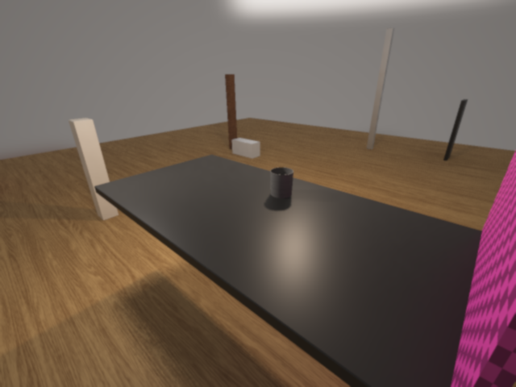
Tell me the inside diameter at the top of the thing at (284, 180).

About 3.0 inches.

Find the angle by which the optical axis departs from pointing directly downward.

About 65°.

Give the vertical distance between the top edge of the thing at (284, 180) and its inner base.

About 3.2 inches.

